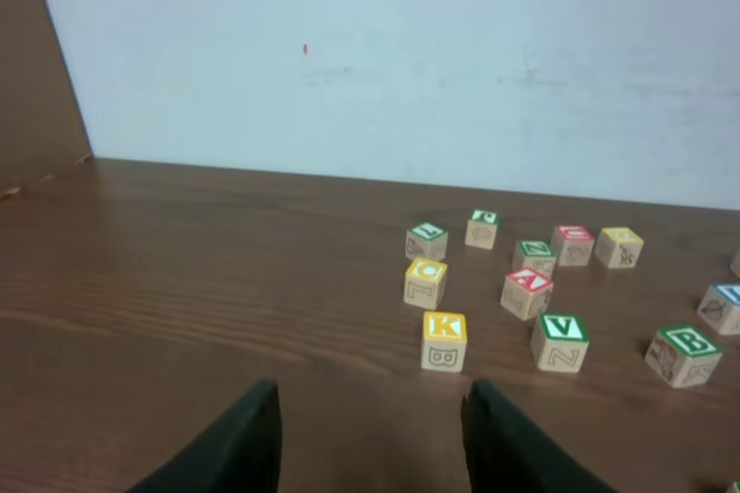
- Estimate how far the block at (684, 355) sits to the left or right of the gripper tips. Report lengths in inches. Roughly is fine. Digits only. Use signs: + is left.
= -8
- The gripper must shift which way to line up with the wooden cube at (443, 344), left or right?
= right
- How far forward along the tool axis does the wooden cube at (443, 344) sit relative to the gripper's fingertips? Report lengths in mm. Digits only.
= 178
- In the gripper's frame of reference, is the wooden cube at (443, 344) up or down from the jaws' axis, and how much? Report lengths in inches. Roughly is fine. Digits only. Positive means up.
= -5
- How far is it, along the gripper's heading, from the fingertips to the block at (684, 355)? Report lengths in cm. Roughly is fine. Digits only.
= 17
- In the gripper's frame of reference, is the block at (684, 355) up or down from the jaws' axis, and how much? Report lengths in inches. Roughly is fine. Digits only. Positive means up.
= -5
